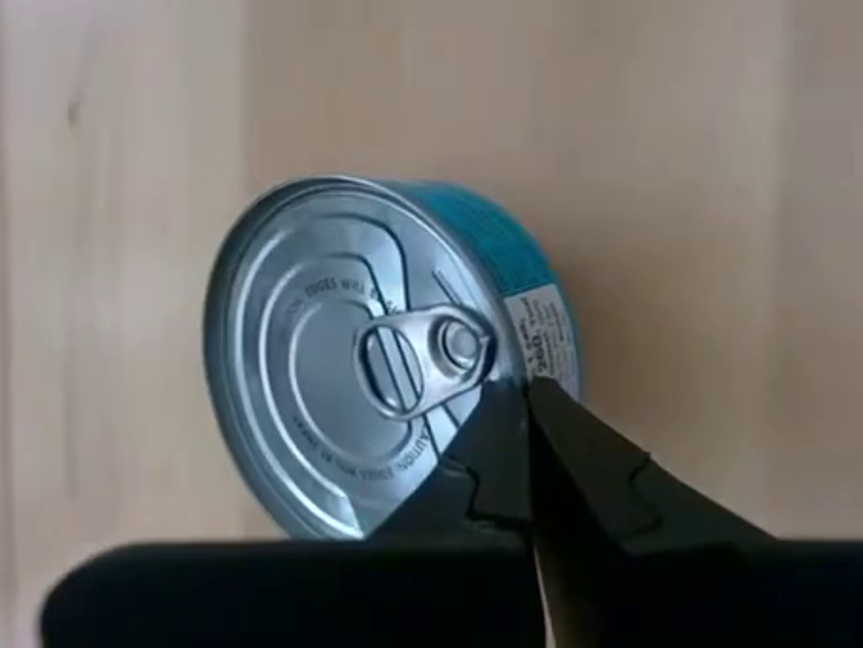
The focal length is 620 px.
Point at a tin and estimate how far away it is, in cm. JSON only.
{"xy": [388, 301], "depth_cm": 11.9}
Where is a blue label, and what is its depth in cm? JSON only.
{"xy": [505, 248], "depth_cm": 12.1}
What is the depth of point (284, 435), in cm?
13.2
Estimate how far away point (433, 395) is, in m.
0.115
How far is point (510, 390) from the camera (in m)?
0.100
